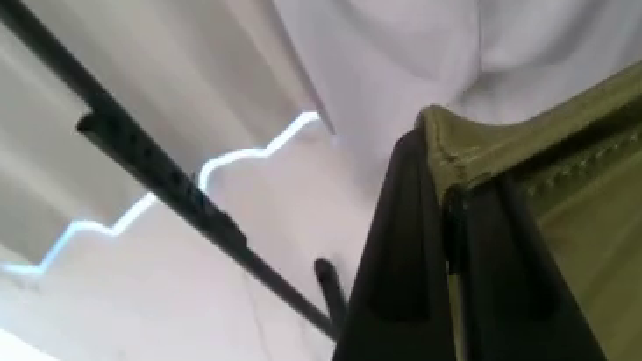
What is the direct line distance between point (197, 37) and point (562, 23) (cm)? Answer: around 84 cm
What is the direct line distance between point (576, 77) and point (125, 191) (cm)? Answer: around 115 cm
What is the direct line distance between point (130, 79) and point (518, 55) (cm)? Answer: around 90 cm
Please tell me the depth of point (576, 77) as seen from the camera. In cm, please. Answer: around 57 cm
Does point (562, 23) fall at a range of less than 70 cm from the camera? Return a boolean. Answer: true
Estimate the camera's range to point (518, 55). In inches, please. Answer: around 22 in
